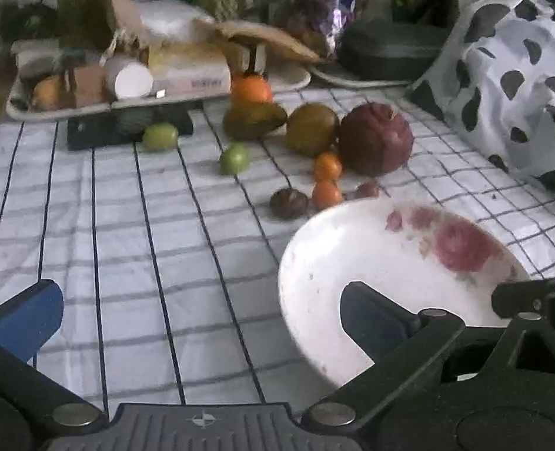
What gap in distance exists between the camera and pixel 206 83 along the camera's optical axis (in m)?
0.545

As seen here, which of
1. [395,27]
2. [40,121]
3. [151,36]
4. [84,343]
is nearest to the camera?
[84,343]

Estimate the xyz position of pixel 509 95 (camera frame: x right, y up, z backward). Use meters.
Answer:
(0.319, 0.162, -0.511)

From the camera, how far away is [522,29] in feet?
1.777

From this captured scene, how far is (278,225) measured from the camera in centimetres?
37.4

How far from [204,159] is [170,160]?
0.035m

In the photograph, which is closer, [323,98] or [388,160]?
[388,160]

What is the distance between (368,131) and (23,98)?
43.8 cm

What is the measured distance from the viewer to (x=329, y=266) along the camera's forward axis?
329 mm

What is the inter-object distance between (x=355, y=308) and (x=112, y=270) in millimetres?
238

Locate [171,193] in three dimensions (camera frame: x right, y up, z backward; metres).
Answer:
(-0.098, 0.029, -0.396)

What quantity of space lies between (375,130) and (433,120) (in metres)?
0.203

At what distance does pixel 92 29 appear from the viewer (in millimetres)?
583

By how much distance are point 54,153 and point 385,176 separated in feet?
1.172

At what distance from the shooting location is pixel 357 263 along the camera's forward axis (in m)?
0.337

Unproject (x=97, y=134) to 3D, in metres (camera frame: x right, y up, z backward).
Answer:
(-0.197, 0.099, -0.446)

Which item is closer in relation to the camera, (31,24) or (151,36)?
(151,36)

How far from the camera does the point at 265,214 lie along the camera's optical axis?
383 mm

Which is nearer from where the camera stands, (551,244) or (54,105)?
(551,244)

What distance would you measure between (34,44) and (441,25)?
2.411 feet

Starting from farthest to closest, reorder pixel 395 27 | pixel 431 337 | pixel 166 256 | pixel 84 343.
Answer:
pixel 395 27 > pixel 166 256 > pixel 84 343 > pixel 431 337

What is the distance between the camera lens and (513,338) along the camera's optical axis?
0.083m

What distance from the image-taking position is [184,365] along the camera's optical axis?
0.858ft
